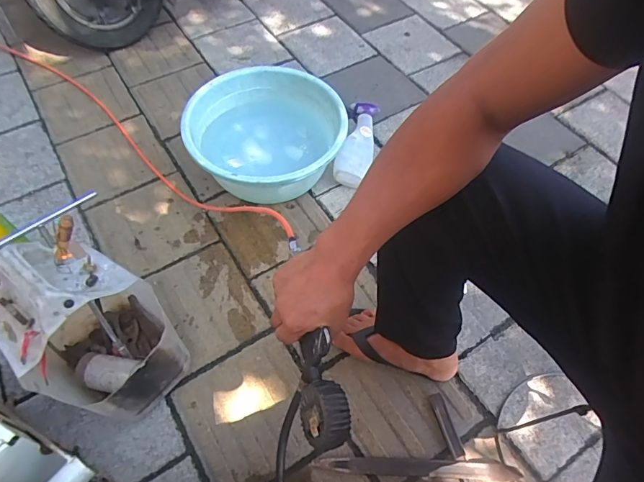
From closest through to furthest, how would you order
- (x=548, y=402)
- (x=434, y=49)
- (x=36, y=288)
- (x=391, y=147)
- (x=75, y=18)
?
(x=391, y=147), (x=36, y=288), (x=548, y=402), (x=75, y=18), (x=434, y=49)

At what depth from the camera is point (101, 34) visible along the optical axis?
114.8 cm

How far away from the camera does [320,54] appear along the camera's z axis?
1270 millimetres

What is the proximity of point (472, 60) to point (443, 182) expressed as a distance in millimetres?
115

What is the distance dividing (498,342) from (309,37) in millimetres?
1053

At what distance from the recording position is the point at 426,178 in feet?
1.368

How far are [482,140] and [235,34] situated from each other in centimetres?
110.1

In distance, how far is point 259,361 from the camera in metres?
0.812

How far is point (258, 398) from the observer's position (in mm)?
774

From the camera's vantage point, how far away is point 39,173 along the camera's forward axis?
1.002m

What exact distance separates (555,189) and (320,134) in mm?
630

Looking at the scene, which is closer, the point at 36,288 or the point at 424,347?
the point at 36,288

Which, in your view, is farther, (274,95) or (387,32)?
(387,32)

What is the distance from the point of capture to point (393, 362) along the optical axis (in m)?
0.766

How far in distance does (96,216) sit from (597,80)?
3.148ft

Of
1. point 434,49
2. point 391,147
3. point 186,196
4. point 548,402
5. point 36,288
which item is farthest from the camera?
point 434,49

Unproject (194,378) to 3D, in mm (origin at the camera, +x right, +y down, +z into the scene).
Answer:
(-246, 267, 780)

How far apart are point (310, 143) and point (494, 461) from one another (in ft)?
2.508

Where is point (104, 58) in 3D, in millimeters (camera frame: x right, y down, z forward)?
(-628, -526, 1196)

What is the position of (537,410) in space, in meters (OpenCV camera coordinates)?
(0.411, 0.324, 0.772)

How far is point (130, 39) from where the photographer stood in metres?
1.209

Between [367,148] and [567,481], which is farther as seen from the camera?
[367,148]

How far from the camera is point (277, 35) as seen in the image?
1312 mm
